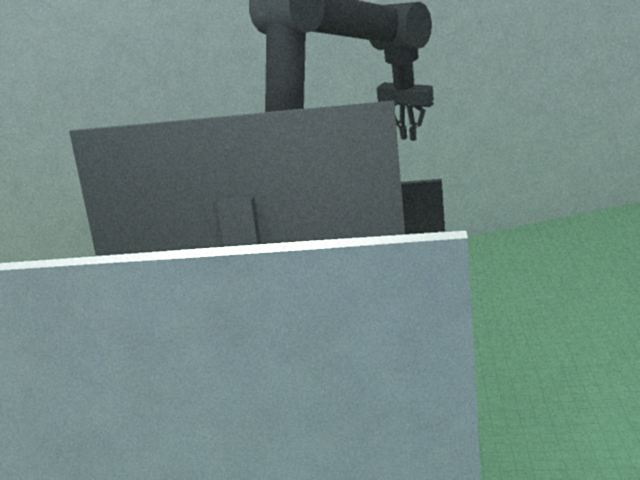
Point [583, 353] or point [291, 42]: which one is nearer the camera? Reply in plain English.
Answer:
The nearer one is point [291, 42].
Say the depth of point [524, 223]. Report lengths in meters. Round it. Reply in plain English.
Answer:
Around 4.3 metres.
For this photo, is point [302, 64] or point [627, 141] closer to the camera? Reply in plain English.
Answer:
Point [302, 64] is closer to the camera.
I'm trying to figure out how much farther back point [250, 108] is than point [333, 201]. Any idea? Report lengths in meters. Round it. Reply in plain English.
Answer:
Around 2.5 metres, I think.
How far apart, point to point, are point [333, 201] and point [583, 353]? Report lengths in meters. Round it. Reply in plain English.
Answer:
I get 2.0 metres.
